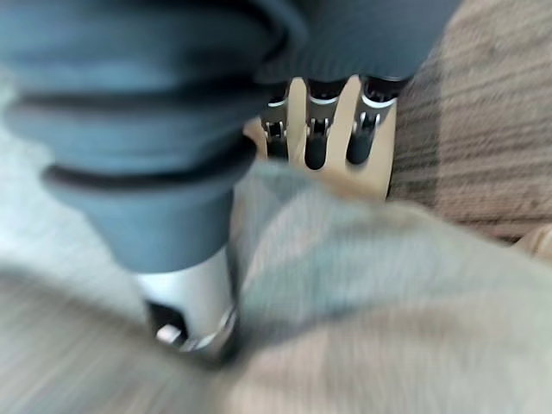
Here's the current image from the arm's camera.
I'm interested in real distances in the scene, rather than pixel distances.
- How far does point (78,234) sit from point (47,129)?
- 40 mm
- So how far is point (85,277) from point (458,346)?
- 95 mm
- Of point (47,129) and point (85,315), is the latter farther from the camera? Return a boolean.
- True
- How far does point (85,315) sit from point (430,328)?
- 95 mm
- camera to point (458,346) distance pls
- 70 mm
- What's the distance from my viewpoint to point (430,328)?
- 80 mm
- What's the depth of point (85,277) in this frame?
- 68 mm
